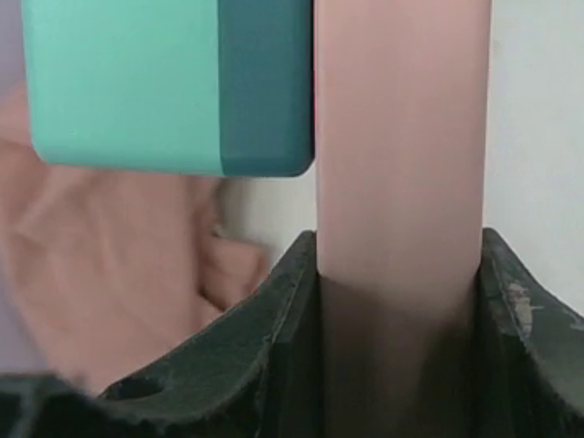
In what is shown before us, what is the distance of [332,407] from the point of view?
4.71 inches

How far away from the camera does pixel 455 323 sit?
11.4 cm

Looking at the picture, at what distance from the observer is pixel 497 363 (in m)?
0.080

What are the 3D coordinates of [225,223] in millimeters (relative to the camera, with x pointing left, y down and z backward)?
(47, 3, -553)

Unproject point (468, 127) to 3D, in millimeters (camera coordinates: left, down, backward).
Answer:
(-28, -14, -107)

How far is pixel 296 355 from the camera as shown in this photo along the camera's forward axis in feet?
0.283

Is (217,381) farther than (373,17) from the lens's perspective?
No

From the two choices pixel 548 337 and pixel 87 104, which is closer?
pixel 548 337

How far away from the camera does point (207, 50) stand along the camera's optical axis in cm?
11.3

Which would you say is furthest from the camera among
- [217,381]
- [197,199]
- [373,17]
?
[197,199]

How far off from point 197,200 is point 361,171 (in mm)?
411

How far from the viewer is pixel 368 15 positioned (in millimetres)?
105

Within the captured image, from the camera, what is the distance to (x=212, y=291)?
1.715 feet

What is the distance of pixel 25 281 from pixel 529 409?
1.758ft

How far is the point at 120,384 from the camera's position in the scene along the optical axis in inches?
3.07

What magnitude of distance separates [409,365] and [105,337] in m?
0.437

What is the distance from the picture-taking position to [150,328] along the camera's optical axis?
0.504 m

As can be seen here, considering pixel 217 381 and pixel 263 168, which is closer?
pixel 217 381

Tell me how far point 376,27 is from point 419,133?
0.018 meters

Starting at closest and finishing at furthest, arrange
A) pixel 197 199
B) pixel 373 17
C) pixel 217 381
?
pixel 217 381
pixel 373 17
pixel 197 199

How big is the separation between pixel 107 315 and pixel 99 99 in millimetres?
420

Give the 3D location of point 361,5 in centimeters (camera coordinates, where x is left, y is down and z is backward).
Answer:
(-1.1, -3.2, -10.4)

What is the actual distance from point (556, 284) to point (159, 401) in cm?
36.9
